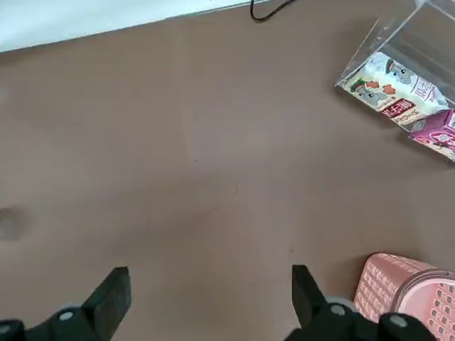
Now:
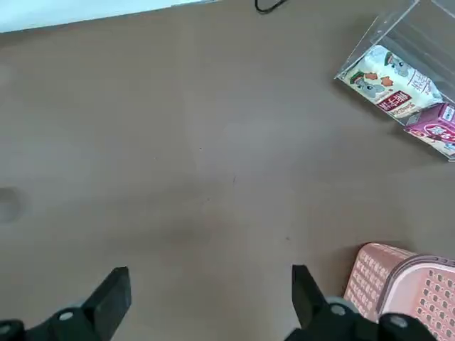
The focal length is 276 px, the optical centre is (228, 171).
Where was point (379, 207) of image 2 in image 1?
[386, 216]
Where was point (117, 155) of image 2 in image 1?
[117, 171]
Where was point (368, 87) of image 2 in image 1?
[370, 95]
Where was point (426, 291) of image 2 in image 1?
[437, 302]
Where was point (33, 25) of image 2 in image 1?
[30, 43]
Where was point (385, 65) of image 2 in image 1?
[387, 72]
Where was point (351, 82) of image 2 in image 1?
[352, 90]
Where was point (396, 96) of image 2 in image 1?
[399, 103]
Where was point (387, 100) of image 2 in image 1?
[390, 108]
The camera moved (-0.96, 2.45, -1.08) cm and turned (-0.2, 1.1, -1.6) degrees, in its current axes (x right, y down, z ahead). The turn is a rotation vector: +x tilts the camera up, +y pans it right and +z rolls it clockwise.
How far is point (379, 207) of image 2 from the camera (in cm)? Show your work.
Match in image 1: (386, 216)
Lens distortion: small
Corrected for the turn = (386, 216) rotated by (0.2, -1.1, 1.6) degrees = (378, 219)
Parallax in y = 219 - 207 = 12 px
Pixels from centre = 219 - 171 = 48 px
Depth = (focal length * move down - pixels from centre * move ahead) / parallax = (276 * 2.45 - 48 * (-1.08)) / 12 = (676.2 - (-51.84)) / 12 = 728.04 / 12 = 60.7 cm
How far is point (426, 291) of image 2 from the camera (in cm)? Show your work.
Match in image 1: (437, 302)
Lens distortion: small
Corrected for the turn = (437, 302) rotated by (0.2, -1.1, 1.6) degrees = (425, 305)
Parallax in y = 305 - 291 = 14 px
Pixels from centre = 305 - 171 = 134 px
Depth = (focal length * move down - pixels from centre * move ahead) / parallax = (276 * 2.45 - 134 * (-1.08)) / 14 = (676.2 - (-144.72)) / 14 = 820.92 / 14 = 58.6 cm
